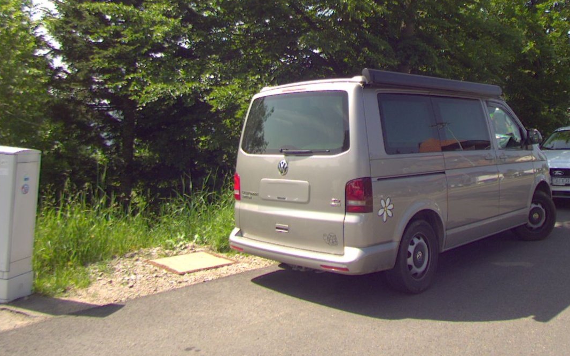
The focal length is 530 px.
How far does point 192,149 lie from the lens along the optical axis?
1410cm

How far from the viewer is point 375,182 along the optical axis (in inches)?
177

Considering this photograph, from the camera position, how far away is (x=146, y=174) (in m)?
13.0

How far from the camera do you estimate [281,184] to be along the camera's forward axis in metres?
5.00

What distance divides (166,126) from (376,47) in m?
6.33

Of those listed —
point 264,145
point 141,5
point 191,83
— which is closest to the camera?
point 264,145

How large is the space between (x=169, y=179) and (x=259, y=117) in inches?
331

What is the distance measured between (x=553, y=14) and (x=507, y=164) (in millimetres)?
10907

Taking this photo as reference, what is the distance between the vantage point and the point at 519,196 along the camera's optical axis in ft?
20.8

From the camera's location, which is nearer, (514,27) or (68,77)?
(68,77)

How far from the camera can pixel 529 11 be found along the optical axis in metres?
14.6

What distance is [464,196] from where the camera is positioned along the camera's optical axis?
17.3ft

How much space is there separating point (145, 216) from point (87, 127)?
8.09ft

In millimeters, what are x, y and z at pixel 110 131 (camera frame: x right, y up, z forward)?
(-4446, 1155, 13808)

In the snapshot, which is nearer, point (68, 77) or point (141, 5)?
point (141, 5)

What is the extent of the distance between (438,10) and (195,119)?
586cm

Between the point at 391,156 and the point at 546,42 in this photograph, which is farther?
the point at 546,42

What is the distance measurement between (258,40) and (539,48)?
7862mm

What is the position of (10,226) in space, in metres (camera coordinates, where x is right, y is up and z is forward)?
(-6.19, -1.03, 12.60)

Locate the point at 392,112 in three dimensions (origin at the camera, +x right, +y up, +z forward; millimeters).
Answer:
(998, 582, 4822)

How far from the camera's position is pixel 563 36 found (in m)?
14.4

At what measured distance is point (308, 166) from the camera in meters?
4.72

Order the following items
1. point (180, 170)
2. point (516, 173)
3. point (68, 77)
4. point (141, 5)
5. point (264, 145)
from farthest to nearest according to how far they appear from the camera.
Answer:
point (180, 170) > point (68, 77) > point (141, 5) > point (516, 173) > point (264, 145)
